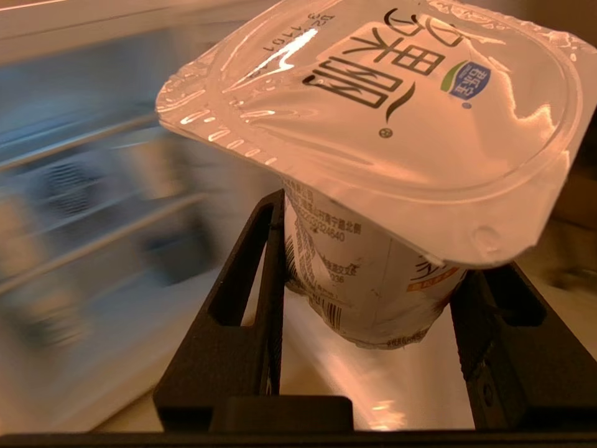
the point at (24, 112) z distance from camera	22.2 in
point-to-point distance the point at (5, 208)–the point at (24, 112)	6.0 in
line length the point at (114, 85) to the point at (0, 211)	9.2 in
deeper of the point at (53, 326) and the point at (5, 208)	The point at (53, 326)
